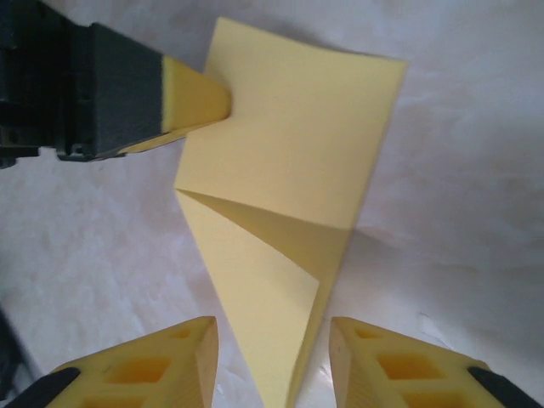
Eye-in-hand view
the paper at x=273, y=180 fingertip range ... 97 millimetres
